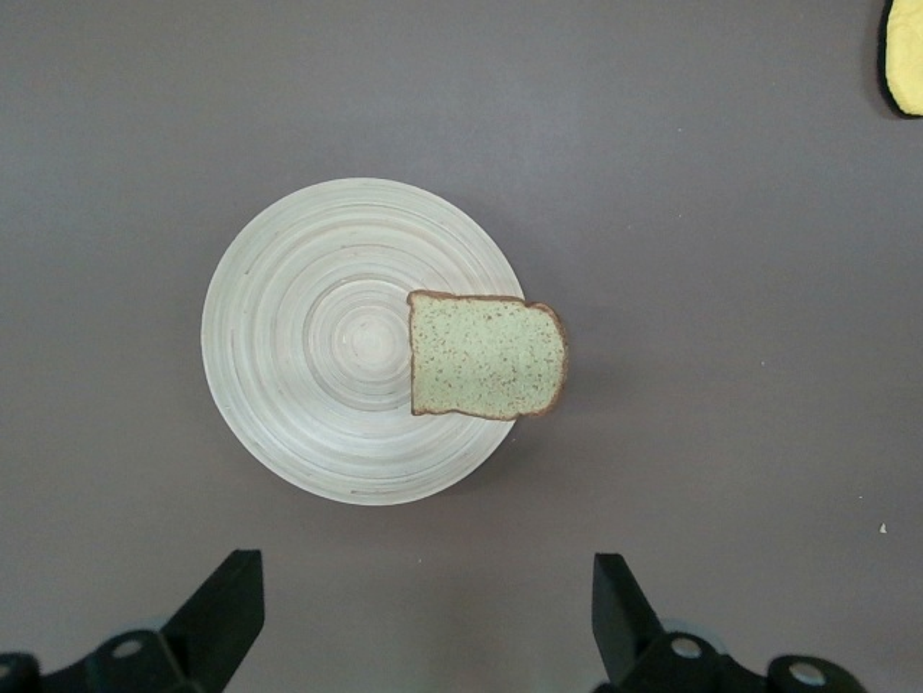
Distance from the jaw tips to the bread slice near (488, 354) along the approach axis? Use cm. Something like 32.9 cm.
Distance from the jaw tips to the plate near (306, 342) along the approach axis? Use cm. Something like 37.0 cm.
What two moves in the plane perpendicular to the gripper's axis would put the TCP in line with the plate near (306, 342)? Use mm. Aligning the claw with the plate near (306, 342) in gripper coordinates takes 142 mm to the left and 39 mm up.
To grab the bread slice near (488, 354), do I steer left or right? Right, I think.
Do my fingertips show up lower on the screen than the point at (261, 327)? Yes.
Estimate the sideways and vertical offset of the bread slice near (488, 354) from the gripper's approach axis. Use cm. The gripper should go 2.9 cm to the right and 3.2 cm up.
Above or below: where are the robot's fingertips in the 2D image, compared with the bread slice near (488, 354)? The robot's fingertips appear below the bread slice near (488, 354) in the 2D image.
